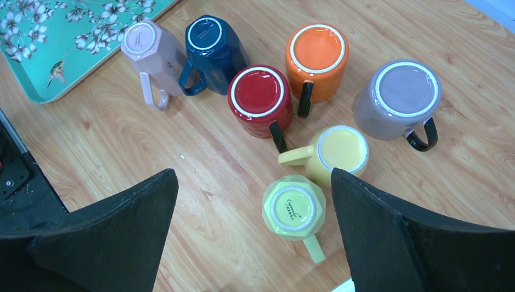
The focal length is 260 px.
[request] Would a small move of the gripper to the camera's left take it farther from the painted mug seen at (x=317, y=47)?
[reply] yes
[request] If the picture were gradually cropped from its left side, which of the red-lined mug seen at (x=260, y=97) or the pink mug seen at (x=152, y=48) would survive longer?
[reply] the red-lined mug
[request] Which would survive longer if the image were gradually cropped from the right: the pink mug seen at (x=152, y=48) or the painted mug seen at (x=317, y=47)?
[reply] the pink mug
